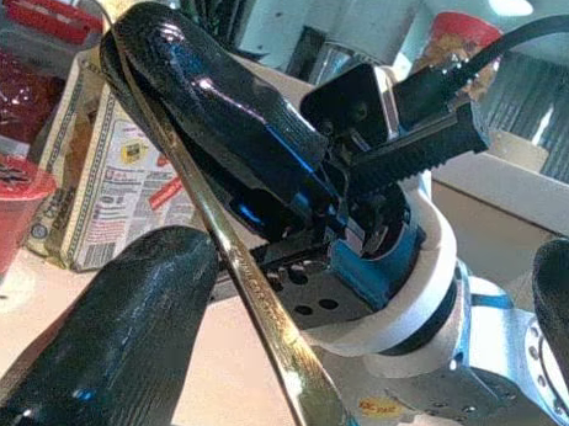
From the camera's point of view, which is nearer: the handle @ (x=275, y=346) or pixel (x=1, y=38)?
handle @ (x=275, y=346)

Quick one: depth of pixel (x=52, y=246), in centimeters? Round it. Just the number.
43

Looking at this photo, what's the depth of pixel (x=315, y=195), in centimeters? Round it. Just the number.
13

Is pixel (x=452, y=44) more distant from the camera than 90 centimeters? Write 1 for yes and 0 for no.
0

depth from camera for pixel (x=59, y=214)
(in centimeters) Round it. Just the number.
43

